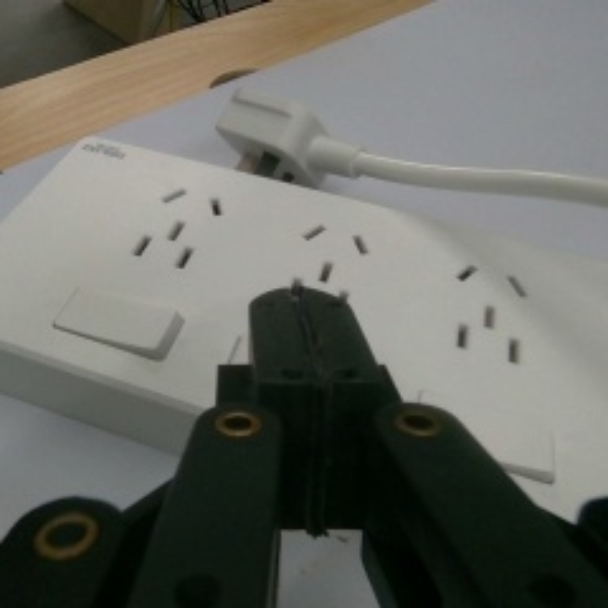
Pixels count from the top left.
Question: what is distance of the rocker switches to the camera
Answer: 13.3 cm

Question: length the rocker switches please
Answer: 2.9 cm

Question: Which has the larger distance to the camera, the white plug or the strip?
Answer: the white plug

